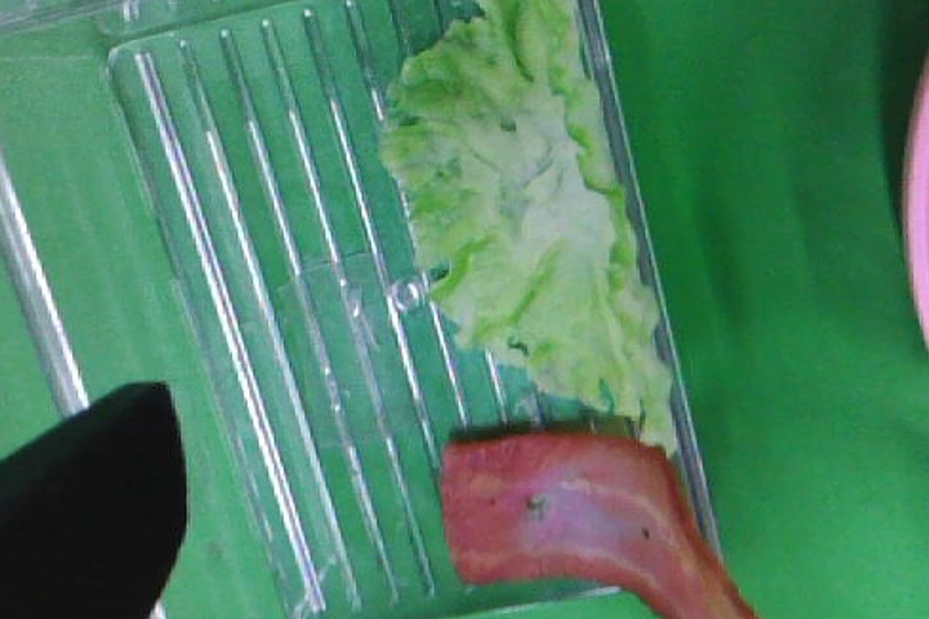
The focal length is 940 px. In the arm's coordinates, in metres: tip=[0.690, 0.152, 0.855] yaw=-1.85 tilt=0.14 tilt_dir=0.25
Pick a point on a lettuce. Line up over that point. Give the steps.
Lettuce: at (516, 210)
Where the gripper would land: (584, 209)
Gap right in the picture ~ -0.017 m
Gap up in the picture ~ -0.001 m
Picture right, in the arm's axes = (cos(yaw), sin(yaw)) = (cos(-1.85), sin(-1.85)) = (-0.276, -0.961)
Picture up, in the arm's axes = (-sin(yaw), cos(yaw)) = (0.961, -0.276)
Move = gap right * picture right + gap up * picture up = -0.017 * (-0.276, -0.961) + (-0.001) * (0.961, -0.276) = (0.004, 0.017) m
Goal = tip + move = (0.690, 0.152) + (0.004, 0.017) = (0.694, 0.169) m
Distance to move = sqrt(0.004**2 + 0.017**2) = 0.017 m
Already lined up (within 0.02 m)? 0.017 < 0.02, so yes
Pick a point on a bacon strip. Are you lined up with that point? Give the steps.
Bacon strip: at (583, 513)
Where the gripper would land: (584, 209)
Gap right in the picture ~ 0.002 m
Gap up in the picture ~ -0.080 m
Picture right, in the arm's axes = (cos(yaw), sin(yaw)) = (cos(-1.85), sin(-1.85)) = (-0.276, -0.961)
Picture up, in the arm's axes = (-sin(yaw), cos(yaw)) = (0.961, -0.276)
Move = gap right * picture right + gap up * picture up = 0.002 * (-0.276, -0.961) + (-0.080) * (0.961, -0.276) = (-0.077, 0.020) m
Goal = tip + move = (0.690, 0.152) + (-0.077, 0.020) = (0.613, 0.172) m
Distance to move = sqrt((-0.077)**2 + 0.020**2) = 0.080 m
Lined up (within 0.02 m)? 0.080 >= 0.02, so no
